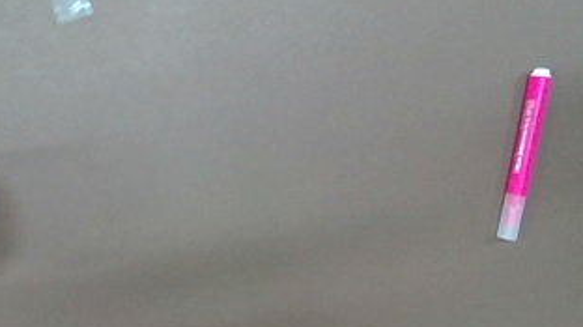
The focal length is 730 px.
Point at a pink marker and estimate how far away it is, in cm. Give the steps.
Position in the image: (537, 99)
Opposite edges: (507, 240), (542, 68)
Size in the image = sqrt((542 - 507)**2 + (240 - 68)**2) = 176 px
Real size ~ 13.2 cm
Depth = focal length * real size / size in the image = 730 * 13.2 / 176 = 54.8 cm
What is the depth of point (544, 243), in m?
0.565
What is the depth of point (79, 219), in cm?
54.3
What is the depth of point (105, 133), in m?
0.535
